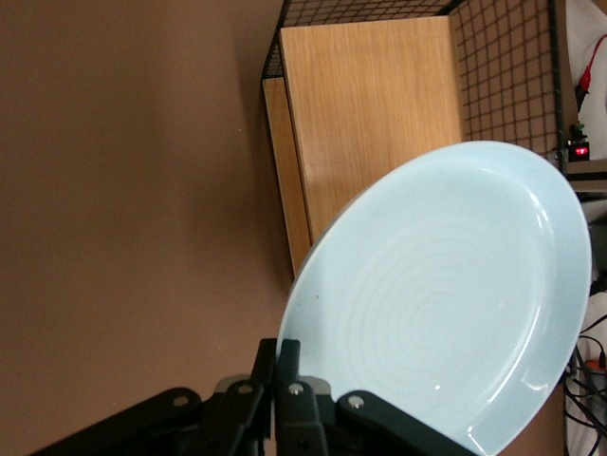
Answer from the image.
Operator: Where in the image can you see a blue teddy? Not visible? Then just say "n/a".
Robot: n/a
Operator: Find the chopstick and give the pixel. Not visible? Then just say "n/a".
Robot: n/a
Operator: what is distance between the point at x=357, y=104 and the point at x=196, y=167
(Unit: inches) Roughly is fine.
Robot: 9 inches
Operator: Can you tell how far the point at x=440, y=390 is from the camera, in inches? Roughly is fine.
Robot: 8 inches
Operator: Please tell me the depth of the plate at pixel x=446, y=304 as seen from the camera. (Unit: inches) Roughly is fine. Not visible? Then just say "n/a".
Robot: 7 inches
